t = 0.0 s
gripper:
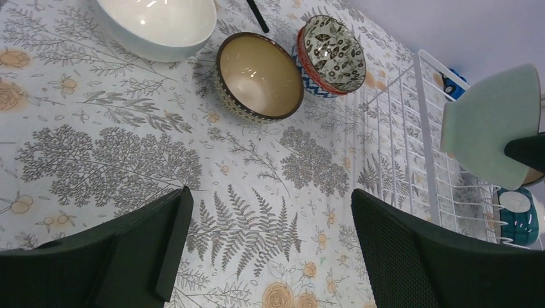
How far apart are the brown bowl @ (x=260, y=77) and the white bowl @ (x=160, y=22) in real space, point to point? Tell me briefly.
The distance is about 5.3 inches.
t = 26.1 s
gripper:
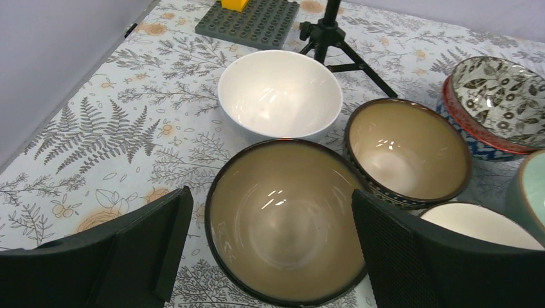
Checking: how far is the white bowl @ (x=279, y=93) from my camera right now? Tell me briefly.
The camera is 11.9 inches from the white bowl @ (x=279, y=93).
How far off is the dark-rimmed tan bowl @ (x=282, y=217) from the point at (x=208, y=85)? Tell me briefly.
Just about 7.7 inches.
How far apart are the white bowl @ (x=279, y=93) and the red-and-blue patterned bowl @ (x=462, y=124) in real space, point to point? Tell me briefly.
My estimate is 7.3 inches.
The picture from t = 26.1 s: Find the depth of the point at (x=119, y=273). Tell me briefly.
Estimated at 3.2 inches.
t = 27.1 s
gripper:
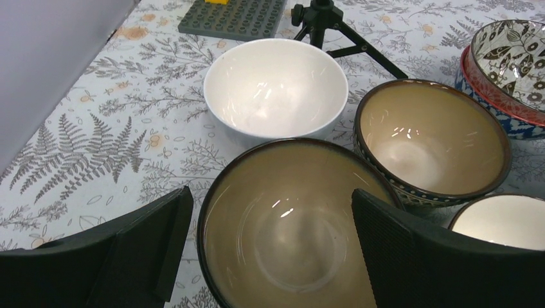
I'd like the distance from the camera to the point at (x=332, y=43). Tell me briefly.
Approximately 14.1 inches.
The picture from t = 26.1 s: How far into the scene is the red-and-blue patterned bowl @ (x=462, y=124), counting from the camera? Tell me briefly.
It's 10.4 inches away.
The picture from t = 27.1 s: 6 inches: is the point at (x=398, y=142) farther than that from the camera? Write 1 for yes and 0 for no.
1
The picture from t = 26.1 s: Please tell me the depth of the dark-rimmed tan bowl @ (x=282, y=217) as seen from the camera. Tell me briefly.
The camera is 9.9 inches from the dark-rimmed tan bowl @ (x=282, y=217).
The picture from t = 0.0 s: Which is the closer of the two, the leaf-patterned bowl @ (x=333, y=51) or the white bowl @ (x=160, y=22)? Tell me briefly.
The white bowl is closer.
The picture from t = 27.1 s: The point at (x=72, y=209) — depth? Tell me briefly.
Roughly 9.2 inches from the viewpoint.
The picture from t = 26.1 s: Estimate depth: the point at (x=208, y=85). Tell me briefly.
About 13.6 inches.
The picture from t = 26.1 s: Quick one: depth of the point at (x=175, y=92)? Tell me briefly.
Approximately 13.2 inches.
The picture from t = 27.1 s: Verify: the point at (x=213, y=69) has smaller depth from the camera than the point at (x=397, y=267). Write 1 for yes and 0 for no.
0
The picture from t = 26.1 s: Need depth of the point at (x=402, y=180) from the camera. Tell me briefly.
Its depth is about 11.4 inches.
